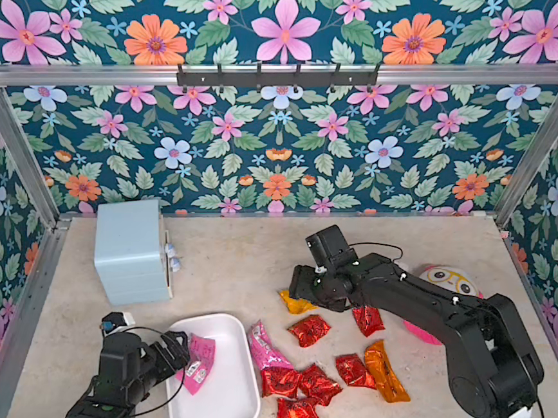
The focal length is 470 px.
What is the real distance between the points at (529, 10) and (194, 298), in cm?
86.4
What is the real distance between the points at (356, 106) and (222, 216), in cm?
43.4
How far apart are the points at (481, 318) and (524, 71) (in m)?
0.640
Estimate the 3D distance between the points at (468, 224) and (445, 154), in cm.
21.3
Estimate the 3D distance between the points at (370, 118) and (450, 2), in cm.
26.6
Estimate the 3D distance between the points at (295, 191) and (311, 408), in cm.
56.0
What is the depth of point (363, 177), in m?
1.179
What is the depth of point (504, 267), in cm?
113.5
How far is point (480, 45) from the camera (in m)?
0.921
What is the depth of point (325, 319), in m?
1.013
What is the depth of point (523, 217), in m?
1.180
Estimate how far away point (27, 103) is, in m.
1.015
